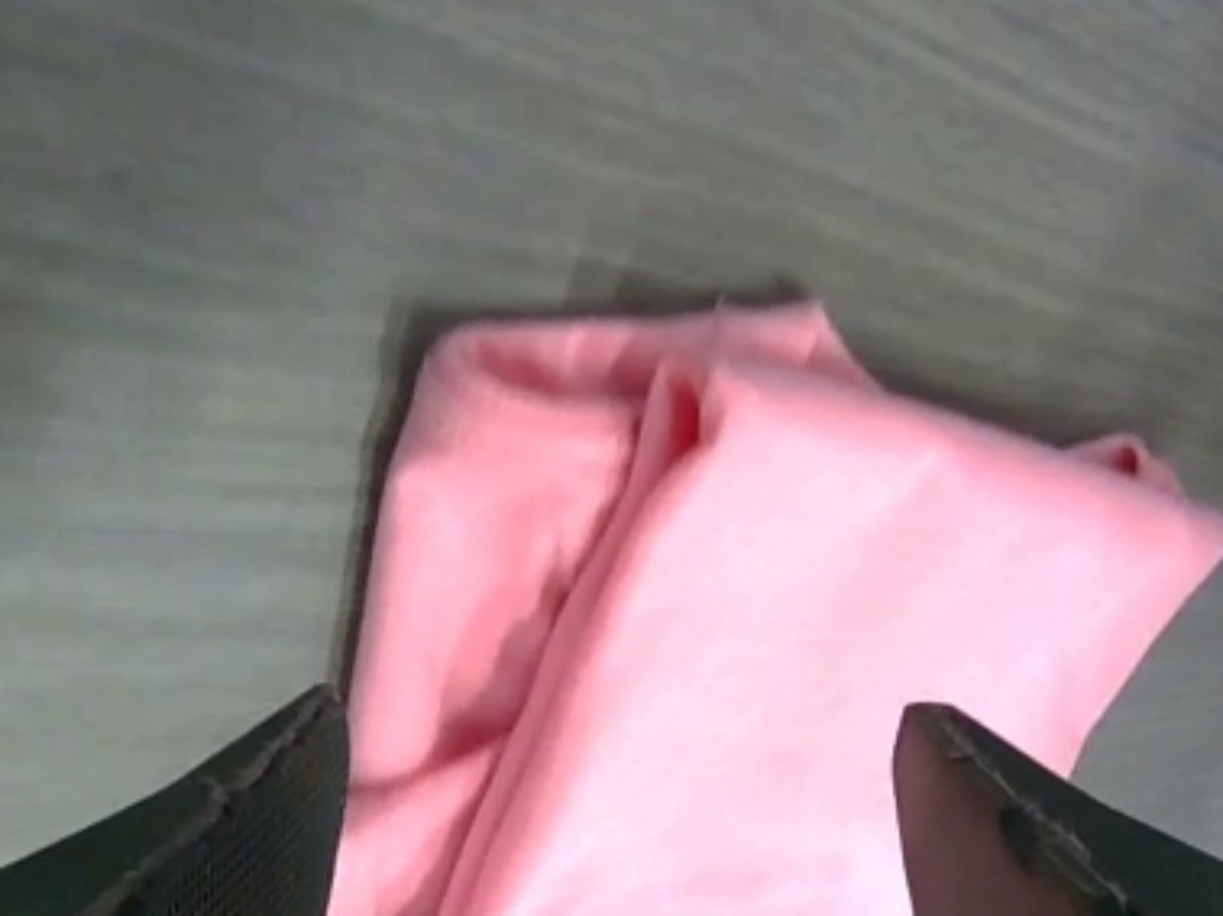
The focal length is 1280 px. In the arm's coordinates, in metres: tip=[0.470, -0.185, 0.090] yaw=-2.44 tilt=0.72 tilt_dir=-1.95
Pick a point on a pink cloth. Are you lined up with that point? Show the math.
Pink cloth: at (681, 558)
Where the gripper would land, going straight down: (366, 492)
Gap right in the image ≈ 0.043 m
Gap up in the image ≈ -0.017 m
Image right, in the arm's axes = (cos(yaw), sin(yaw)) = (cos(-2.44), sin(-2.44)) = (-0.764, -0.645)
Image up, in the arm's axes = (-sin(yaw), cos(yaw)) = (0.645, -0.764)
Move = gap right × image right + gap up × image up = 0.043 × (-0.764, -0.645) + (-0.017) × (0.645, -0.764) = (-0.044, -0.015) m
Target = tip + move = (0.470, -0.185) + (-0.044, -0.015) = (0.426, -0.200) m
Length of the move = √((-0.044)² + (-0.015)²) = 0.046 m
Lined up (within 0.02 m)? 0.046 ≥ 0.02, so no
